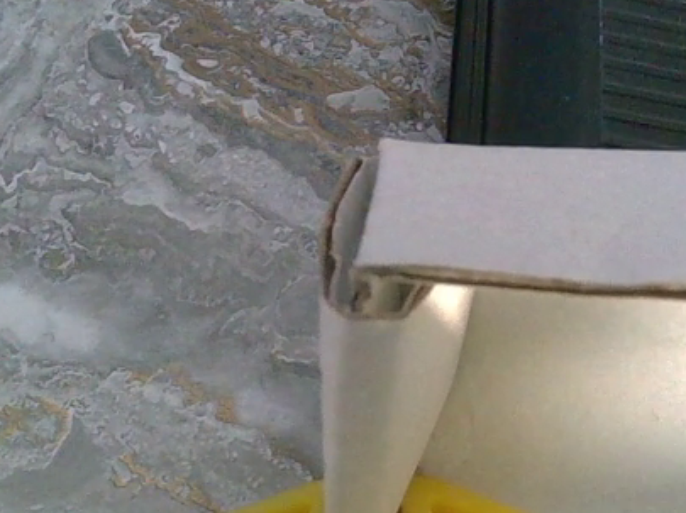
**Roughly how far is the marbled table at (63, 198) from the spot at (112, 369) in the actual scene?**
4.4 centimetres.

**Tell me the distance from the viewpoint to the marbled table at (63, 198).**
16.2 centimetres.

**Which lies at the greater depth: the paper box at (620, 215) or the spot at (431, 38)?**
The spot at (431, 38).

